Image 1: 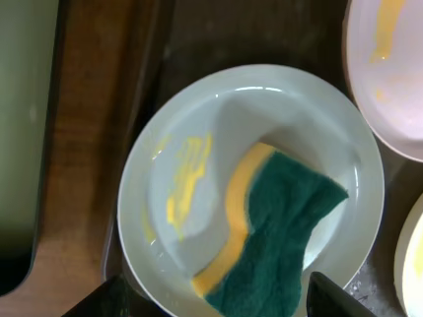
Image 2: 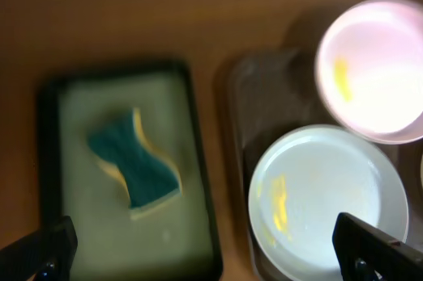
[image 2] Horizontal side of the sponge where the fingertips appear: right
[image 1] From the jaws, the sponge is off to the right as seen in the photo.
